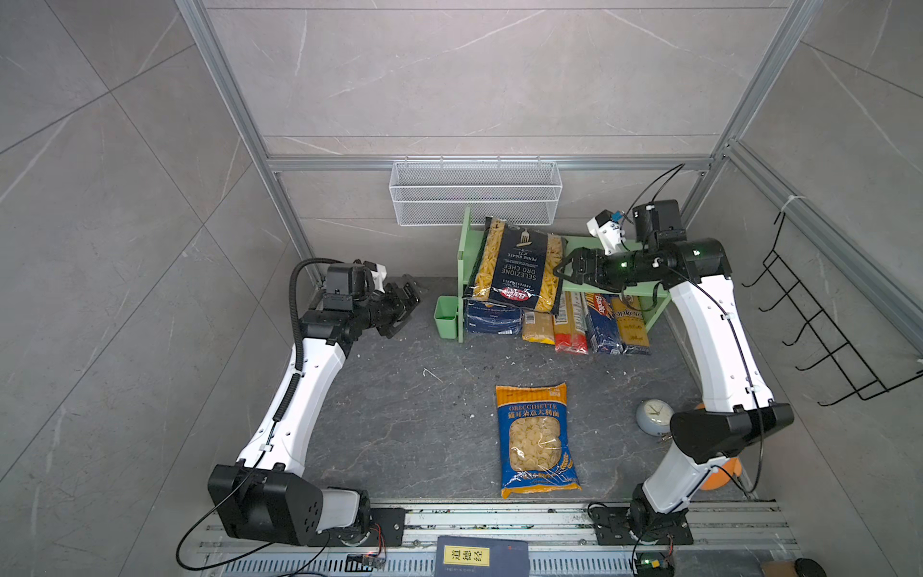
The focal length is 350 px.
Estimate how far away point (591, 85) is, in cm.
80.6
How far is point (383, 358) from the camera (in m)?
1.029
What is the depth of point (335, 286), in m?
0.568
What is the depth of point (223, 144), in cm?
80.8
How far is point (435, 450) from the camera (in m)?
0.858
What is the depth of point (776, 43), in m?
0.736
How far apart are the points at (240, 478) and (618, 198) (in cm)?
107.7
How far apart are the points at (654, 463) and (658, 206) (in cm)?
62.4
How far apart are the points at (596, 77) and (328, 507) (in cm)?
100.5
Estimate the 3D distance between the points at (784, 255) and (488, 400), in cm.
75.1
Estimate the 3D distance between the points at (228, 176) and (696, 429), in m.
1.048
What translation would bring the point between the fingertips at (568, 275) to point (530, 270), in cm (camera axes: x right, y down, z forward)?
-7.0, -1.6, 5.4
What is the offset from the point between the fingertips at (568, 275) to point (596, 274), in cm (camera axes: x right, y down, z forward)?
1.8, 0.8, -11.0
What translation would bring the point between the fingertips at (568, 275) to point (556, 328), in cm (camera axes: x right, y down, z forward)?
1.9, 12.3, 17.8
